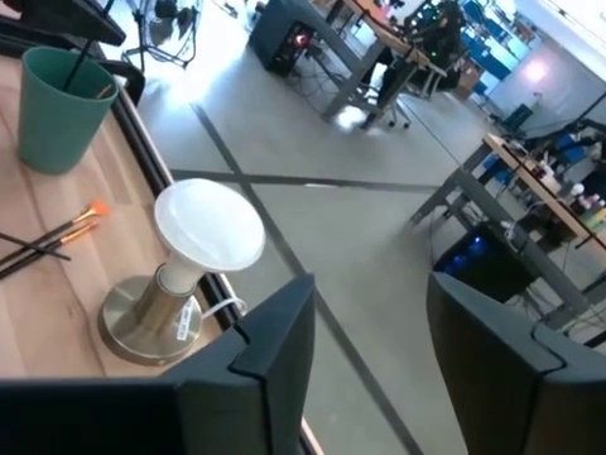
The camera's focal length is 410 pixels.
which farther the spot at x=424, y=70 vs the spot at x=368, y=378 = spot at x=424, y=70
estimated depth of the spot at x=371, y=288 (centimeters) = 221
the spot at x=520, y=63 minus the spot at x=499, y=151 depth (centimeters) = 181
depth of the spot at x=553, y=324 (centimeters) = 243
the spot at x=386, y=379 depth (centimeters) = 180
